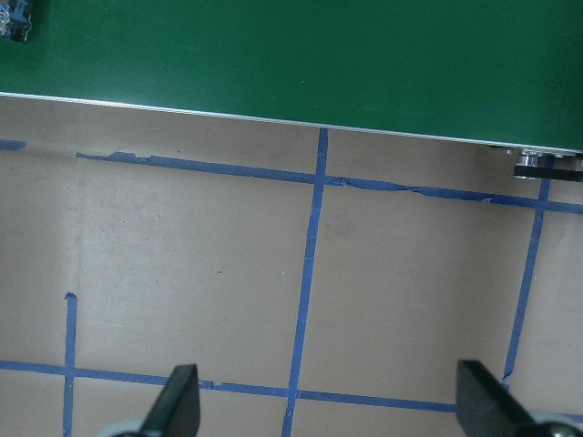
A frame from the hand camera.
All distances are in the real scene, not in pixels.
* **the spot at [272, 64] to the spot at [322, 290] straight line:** 0.24 m
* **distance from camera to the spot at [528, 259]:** 0.46 m
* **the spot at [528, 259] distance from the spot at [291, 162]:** 0.28 m
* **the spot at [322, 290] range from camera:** 0.46 m
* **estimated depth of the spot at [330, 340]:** 0.47 m
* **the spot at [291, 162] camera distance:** 0.44 m
